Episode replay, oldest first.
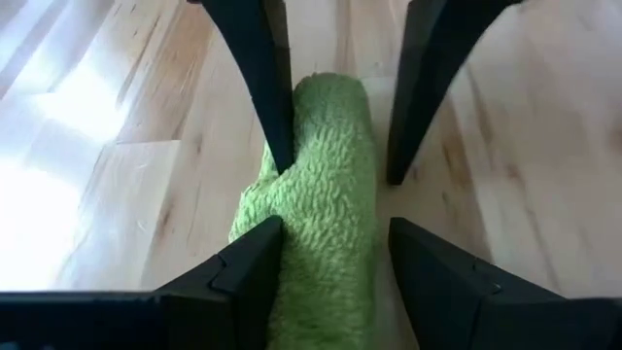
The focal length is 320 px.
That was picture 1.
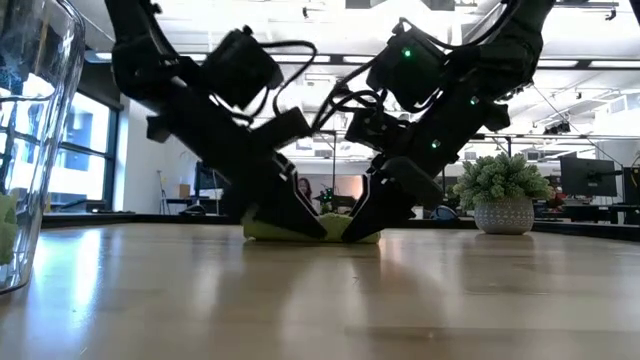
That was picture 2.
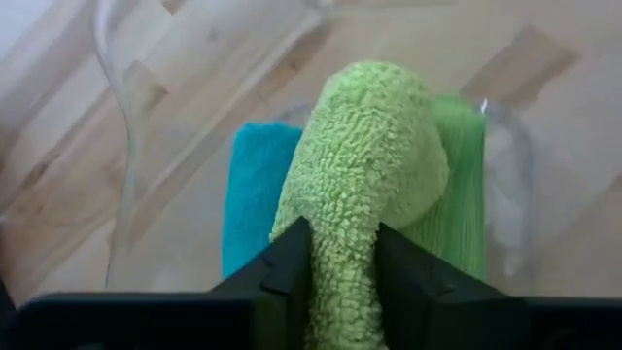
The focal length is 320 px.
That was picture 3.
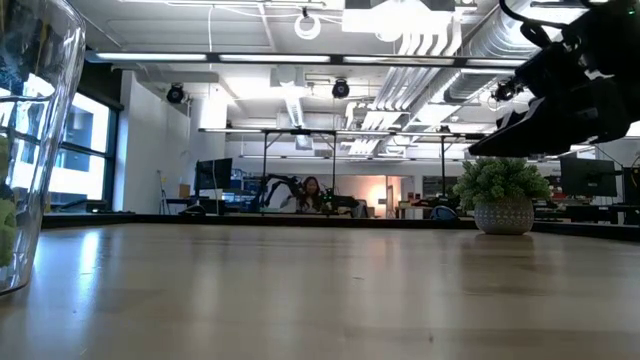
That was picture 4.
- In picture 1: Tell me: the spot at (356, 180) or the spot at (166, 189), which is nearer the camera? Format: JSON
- {"answer": "spot at (356, 180)"}
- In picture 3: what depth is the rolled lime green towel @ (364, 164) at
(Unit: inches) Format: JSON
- {"answer_in": 3.6}
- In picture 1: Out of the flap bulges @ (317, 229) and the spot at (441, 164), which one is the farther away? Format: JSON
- {"answer": "spot at (441, 164)"}
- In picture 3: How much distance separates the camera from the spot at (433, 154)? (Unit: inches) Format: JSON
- {"answer_in": 4.2}
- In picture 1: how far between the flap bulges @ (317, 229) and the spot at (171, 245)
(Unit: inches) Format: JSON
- {"answer_in": 2.6}
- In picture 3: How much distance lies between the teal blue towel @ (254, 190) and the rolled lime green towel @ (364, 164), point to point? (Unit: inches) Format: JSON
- {"answer_in": 2.3}
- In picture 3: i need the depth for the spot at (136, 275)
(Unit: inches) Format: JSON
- {"answer_in": 7.5}
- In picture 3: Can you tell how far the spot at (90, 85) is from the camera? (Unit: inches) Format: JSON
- {"answer_in": 8.6}
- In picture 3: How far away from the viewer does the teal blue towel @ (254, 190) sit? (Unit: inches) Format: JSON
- {"answer_in": 5.2}
